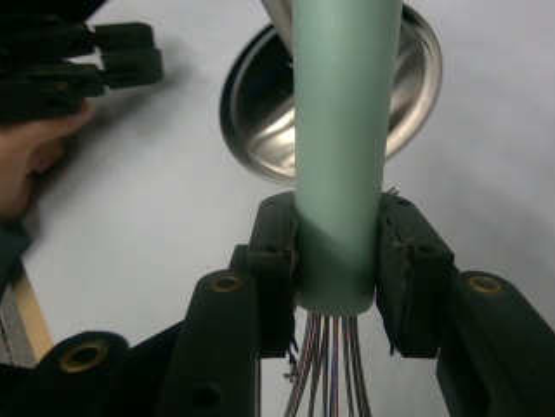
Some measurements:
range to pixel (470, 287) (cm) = 6.9
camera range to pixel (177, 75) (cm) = 30.6
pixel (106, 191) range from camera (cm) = 29.0
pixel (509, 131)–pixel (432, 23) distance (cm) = 8.9
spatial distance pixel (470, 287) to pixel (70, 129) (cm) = 27.7
